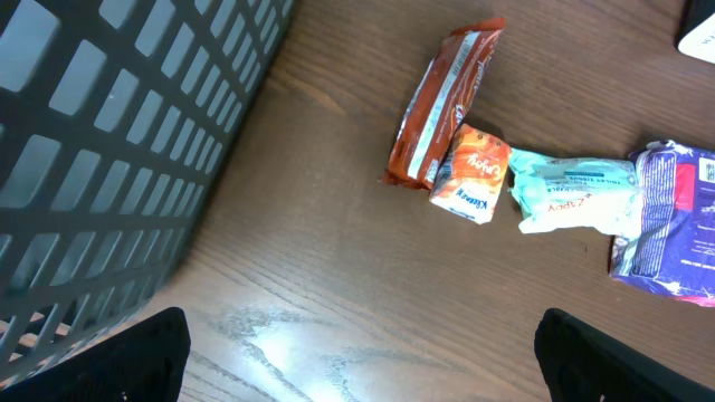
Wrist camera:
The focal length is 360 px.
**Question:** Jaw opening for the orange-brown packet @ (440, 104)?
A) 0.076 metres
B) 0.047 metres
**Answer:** B

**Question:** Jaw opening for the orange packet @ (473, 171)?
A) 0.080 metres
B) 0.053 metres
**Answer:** B

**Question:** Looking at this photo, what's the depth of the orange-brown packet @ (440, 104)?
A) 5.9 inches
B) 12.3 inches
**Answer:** B

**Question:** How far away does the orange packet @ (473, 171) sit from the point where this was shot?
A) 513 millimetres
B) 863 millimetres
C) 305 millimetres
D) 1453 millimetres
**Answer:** C

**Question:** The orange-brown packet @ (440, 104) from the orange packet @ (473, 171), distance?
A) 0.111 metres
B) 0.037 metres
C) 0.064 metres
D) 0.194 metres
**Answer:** C

